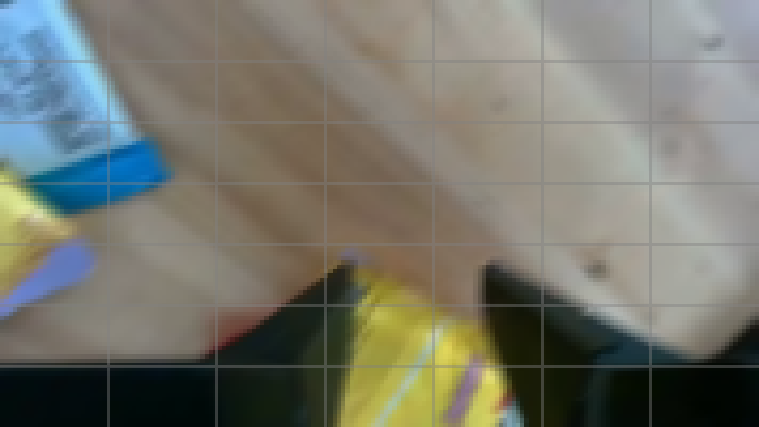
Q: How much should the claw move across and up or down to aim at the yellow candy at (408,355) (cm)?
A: 0.3 to the left, 3.7 down
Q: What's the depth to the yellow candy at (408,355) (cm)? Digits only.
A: 13.4
